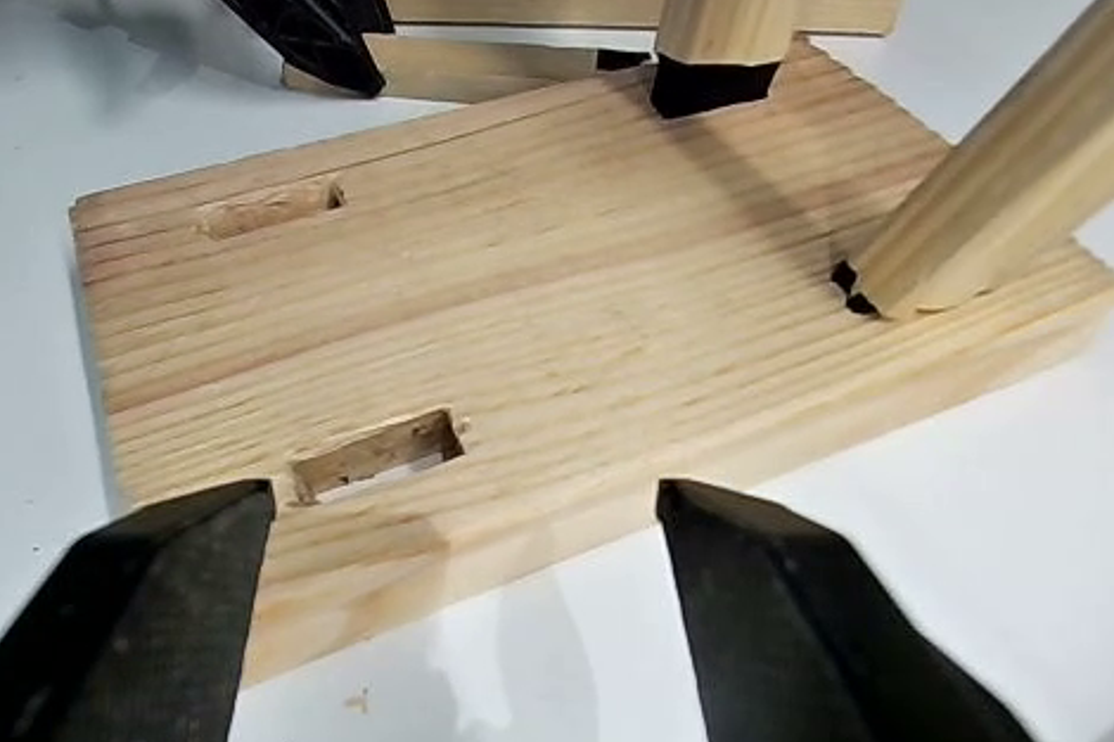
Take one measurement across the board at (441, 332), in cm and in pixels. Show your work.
Actual size ≈ 22.2 cm
Endpoints: (114, 462), (934, 137)
Apparent size = sqrt((934 - 114)^2 + (462 - 137)^2) = 882 px
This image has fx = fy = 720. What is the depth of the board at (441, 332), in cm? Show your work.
Distance = focal length * actual size / apparent size = 720 * 22.2 / 882 = 18.1 cm
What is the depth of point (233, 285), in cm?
17.1
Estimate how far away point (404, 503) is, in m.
0.138
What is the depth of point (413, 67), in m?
0.248
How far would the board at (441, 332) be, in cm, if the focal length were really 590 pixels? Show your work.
Distance = focal length * actual size / apparent size = 590 * 22.2 / 882 = 14.9 cm
